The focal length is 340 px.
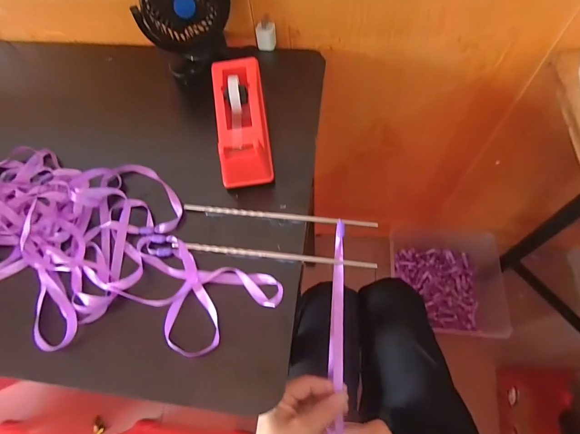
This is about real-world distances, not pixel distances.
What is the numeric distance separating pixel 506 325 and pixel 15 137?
4.208ft

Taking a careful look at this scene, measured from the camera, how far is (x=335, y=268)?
380mm

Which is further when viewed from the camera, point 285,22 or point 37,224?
point 285,22

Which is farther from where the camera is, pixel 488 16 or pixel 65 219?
pixel 488 16

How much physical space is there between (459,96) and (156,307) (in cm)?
61.3

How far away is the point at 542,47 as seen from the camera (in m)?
0.521

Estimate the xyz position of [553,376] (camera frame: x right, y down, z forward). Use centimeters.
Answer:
(58.4, 35.3, 75.8)

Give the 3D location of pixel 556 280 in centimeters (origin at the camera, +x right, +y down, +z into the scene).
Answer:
(86.2, 20.7, 110.8)

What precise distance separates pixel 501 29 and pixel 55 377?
725mm

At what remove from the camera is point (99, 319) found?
1.168ft

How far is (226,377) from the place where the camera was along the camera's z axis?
318 mm

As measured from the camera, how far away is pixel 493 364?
0.928 metres

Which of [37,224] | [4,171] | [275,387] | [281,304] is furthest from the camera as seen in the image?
[4,171]

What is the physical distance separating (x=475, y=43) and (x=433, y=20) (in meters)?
0.078

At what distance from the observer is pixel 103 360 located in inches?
13.46

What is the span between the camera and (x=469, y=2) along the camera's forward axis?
0.497 metres

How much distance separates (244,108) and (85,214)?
22.9 centimetres

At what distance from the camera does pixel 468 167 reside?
0.815 metres

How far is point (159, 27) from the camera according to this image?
46.5 centimetres

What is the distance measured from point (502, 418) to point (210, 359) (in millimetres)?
943

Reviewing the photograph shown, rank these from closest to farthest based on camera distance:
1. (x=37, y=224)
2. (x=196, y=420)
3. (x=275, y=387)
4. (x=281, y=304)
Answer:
(x=275, y=387) → (x=281, y=304) → (x=37, y=224) → (x=196, y=420)

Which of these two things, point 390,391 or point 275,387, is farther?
point 390,391

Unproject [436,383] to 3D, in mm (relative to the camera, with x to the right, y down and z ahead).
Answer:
(210, 240, 492)
